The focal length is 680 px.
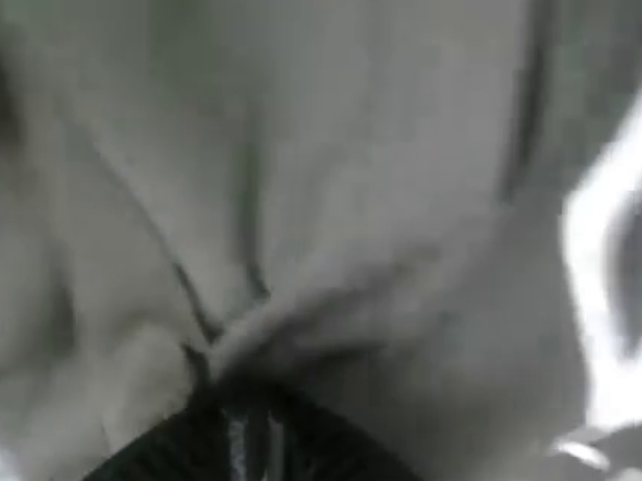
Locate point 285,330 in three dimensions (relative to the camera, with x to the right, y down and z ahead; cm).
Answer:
(-0.6, 1.6, 11.9)

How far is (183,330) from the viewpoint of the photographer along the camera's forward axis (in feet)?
0.395

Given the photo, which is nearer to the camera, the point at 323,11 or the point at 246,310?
the point at 323,11

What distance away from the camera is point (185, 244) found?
0.375 ft

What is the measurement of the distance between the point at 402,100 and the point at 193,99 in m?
0.031

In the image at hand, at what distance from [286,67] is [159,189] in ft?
0.093

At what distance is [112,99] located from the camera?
0.104m

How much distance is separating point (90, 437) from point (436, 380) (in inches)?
2.61

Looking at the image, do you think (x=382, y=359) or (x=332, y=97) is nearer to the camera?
(x=332, y=97)

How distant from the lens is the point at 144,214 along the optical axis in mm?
113

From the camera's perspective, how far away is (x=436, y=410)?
0.127 metres

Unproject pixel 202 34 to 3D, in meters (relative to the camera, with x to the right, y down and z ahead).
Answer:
(-0.017, -0.029, 0.100)

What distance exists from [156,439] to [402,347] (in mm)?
46

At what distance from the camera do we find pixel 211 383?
0.124 metres

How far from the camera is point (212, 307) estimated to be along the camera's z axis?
4.66 inches

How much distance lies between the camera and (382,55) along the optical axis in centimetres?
10.1

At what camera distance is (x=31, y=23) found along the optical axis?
0.098 metres

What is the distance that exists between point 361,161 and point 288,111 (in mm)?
14

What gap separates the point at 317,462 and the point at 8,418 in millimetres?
60

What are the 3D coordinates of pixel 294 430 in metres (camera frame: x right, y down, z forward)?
(-0.004, 0.032, 0.114)
